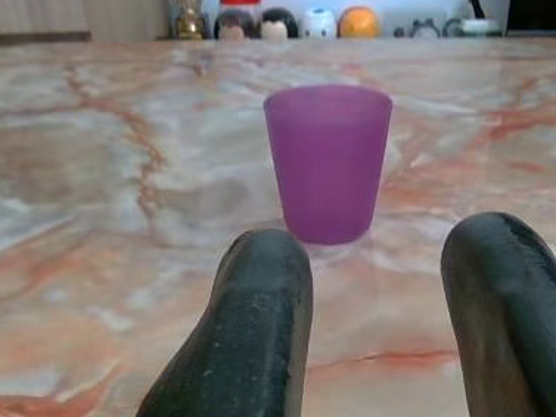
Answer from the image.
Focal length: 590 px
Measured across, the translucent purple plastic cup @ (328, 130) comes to 6.1 cm.
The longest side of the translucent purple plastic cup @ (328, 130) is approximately 9.6 cm.
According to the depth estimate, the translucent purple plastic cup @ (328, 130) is 31.7 cm from the camera.
